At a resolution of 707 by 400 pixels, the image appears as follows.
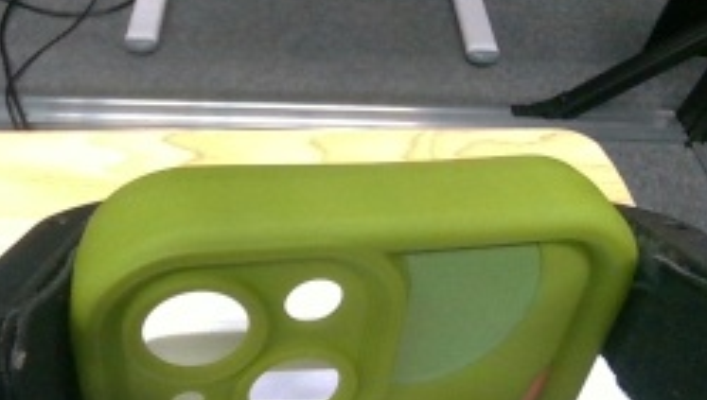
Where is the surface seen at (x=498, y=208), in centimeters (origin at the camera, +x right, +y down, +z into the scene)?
(1.7, 0.1, 7.6)

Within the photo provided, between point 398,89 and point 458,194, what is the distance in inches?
51.07

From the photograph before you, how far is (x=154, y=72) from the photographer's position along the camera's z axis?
128.3 cm

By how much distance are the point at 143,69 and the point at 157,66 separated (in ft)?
0.10

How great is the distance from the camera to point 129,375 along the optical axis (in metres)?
0.07

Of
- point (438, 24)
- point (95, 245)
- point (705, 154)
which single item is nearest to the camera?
point (95, 245)

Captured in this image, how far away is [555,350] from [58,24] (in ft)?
4.89

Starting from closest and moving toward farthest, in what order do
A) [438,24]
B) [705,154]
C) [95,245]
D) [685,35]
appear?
[95,245] < [685,35] < [705,154] < [438,24]

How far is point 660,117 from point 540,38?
32.6 centimetres

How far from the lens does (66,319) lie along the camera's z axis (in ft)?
0.23

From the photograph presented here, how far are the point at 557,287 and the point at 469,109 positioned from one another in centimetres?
128.3

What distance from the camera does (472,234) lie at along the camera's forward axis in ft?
0.25

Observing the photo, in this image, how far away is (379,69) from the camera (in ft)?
4.53

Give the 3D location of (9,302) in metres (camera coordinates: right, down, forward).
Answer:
(-0.038, 0.011, 0.064)

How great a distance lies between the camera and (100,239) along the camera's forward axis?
70mm

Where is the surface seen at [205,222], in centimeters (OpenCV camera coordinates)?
(-1.7, 0.3, 6.8)

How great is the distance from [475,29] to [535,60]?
156 mm

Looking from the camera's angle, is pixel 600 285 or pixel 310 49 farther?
pixel 310 49

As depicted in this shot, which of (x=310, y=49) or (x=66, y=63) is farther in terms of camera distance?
(x=310, y=49)

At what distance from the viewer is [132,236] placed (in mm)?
68

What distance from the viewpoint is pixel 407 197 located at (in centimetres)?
7.6

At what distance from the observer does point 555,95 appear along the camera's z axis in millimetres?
1403
